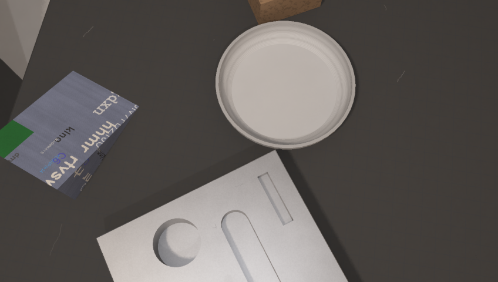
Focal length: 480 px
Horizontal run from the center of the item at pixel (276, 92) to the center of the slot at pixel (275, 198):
3.3 inches
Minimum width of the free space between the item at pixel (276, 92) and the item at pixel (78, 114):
2.3 inches
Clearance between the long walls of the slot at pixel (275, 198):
0.3 inches
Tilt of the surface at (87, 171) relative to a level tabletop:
90 deg
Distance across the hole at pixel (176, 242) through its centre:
1.1 inches
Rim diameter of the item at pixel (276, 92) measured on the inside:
3.7 inches
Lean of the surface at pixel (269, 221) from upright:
90 deg
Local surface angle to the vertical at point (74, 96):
68 deg
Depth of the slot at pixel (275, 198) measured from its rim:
0.2 inches
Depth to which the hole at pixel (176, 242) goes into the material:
0.7 inches
